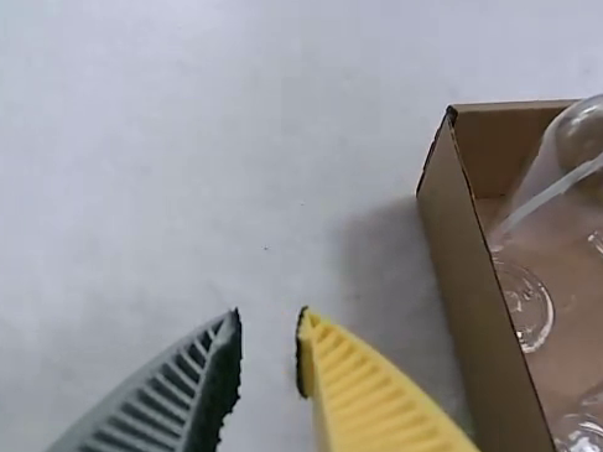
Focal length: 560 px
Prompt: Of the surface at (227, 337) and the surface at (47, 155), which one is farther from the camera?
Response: The surface at (47, 155)

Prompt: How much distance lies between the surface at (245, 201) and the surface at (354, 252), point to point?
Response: Around 4.8 cm

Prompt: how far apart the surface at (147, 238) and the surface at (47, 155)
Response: Around 6.1 cm

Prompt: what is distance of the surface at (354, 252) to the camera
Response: Around 21.7 cm

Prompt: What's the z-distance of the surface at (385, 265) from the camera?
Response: Around 21.4 cm

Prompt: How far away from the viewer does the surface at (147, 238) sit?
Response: Around 21.3 cm

